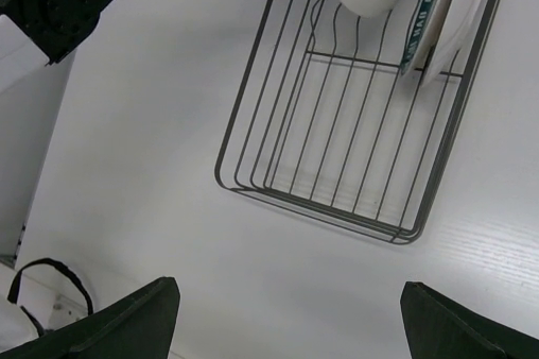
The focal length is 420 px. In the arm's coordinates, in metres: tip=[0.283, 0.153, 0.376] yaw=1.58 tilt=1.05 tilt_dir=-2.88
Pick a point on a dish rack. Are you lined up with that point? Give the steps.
Dish rack: at (334, 140)
Spot straight below the gripper: (415, 288)
Gap right in the image ≈ -0.094 m
Gap up in the image ≈ 0.195 m
Image right, in the arm's axes = (cos(yaw), sin(yaw)) = (cos(1.58), sin(1.58)) = (-0.009, 1.000)
Image up, in the arm's axes = (-sin(yaw), cos(yaw)) = (-1.000, -0.009)
Move = gap right × image right + gap up × image up = -0.094 × (-0.009, 1.000) + 0.195 × (-1.000, -0.009) = (-0.194, -0.096) m
Goal = tip + move = (0.283, 0.153) + (-0.194, -0.096) = (0.089, 0.057) m
Distance to move = √((-0.194)² + (-0.096)²) = 0.216 m
Lined up (within 0.02 m)? 0.216 ≥ 0.02, so no
